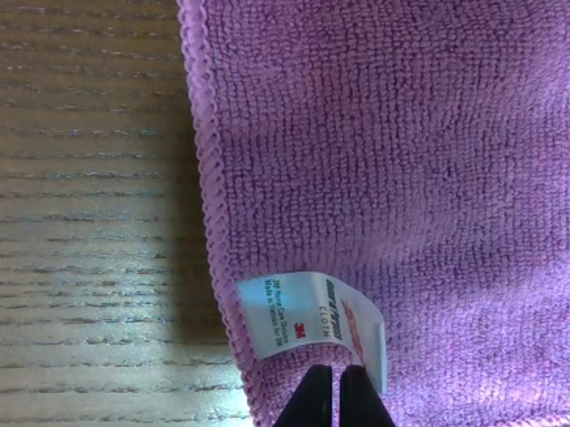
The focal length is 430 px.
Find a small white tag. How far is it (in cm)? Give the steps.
Position in the image: (306, 308)
Edges: (241, 302), (385, 342)
Span in the image = √((385 - 241)² + (342 - 302)²) = 149 px
Physical span ≈ 3.4 cm
Depth = focal length · physical span / span in the image = 430 · 3.4 / 149 = 9.8 cm
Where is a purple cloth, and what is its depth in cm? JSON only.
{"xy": [471, 154], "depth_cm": 9.3}
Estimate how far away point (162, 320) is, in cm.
9.9
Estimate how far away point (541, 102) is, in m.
0.093
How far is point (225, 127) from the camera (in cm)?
8.5
